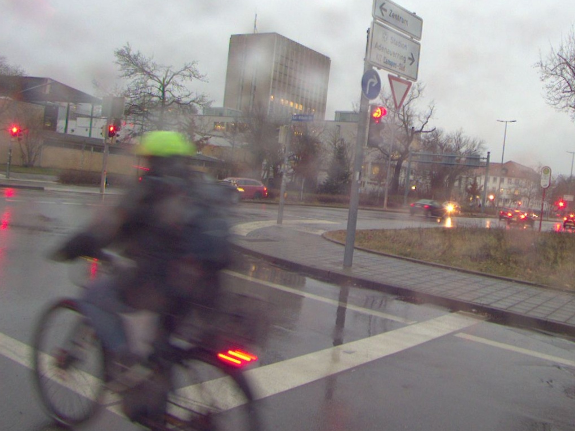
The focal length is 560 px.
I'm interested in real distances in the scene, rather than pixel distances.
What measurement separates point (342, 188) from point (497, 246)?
205 feet

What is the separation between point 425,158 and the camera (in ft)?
232

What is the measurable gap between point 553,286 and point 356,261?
4023 millimetres

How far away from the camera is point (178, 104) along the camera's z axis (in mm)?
57554

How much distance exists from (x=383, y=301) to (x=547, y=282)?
4.32 m

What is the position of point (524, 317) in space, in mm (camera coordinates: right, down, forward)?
(3549, 1476, 7932)

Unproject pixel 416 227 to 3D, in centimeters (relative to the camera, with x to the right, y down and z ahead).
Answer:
(468, 42, 1969)

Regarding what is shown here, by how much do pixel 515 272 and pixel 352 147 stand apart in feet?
14.6

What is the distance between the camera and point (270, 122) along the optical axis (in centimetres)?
6946

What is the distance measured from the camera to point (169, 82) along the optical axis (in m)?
57.8

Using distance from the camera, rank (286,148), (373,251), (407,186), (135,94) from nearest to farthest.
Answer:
(373,251)
(286,148)
(135,94)
(407,186)

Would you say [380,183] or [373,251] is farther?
[380,183]

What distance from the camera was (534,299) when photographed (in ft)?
30.6

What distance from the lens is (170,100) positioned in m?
52.4

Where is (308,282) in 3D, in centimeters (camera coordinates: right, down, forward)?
(39, 109, 955)

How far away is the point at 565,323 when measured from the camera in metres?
7.62

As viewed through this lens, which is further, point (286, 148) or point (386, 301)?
point (286, 148)

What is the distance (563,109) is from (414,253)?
15.7m

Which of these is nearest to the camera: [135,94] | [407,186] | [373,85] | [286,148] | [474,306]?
[474,306]

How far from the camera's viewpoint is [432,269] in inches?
456

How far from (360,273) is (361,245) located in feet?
12.5

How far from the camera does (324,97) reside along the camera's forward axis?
11.1 m

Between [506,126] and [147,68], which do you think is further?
[506,126]
